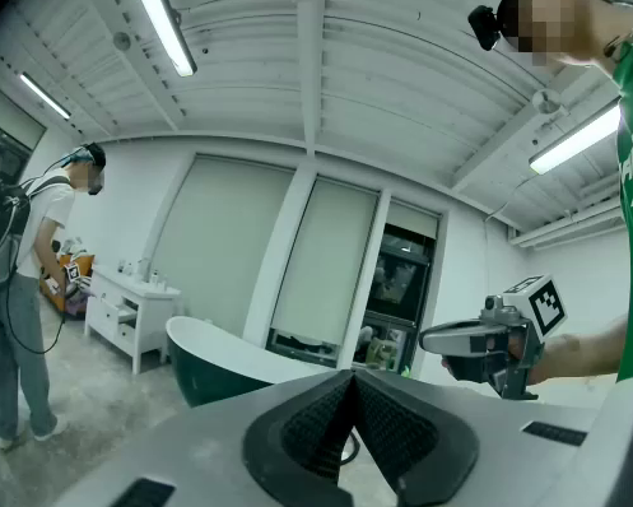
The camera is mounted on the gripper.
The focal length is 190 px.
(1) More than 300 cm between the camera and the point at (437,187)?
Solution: No.
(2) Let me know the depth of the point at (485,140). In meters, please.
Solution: Around 1.217 m.
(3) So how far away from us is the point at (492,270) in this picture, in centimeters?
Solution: Around 172.3 cm.
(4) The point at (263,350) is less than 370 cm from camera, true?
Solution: Yes.
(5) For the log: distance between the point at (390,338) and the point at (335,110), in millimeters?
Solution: Around 2434 mm.
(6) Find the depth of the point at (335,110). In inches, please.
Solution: Around 64.2 in.
